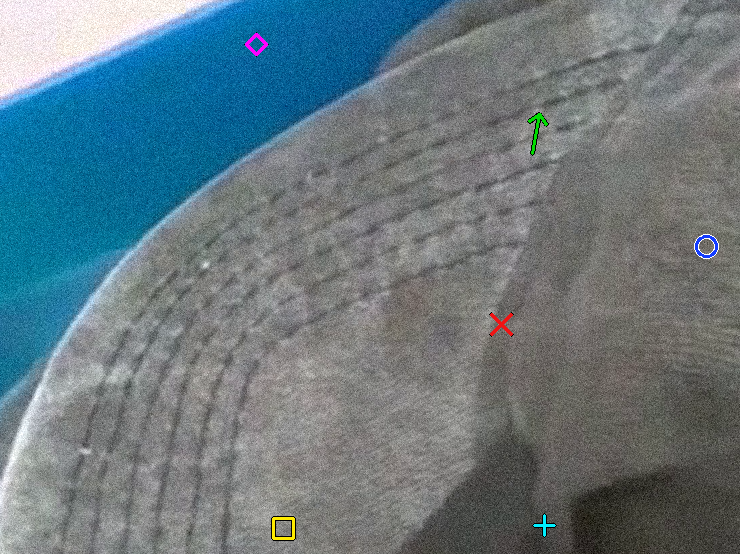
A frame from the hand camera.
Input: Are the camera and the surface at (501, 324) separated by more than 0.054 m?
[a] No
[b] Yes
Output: [b]
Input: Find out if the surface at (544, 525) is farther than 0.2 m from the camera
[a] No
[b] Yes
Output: [a]
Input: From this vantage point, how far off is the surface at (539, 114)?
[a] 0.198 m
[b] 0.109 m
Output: [b]
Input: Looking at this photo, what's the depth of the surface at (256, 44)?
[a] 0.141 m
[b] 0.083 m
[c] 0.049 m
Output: [a]
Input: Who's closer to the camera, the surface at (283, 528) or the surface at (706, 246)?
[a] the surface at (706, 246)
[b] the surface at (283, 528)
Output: [a]
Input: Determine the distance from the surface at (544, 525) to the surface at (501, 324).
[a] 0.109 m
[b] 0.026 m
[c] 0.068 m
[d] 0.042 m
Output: [b]
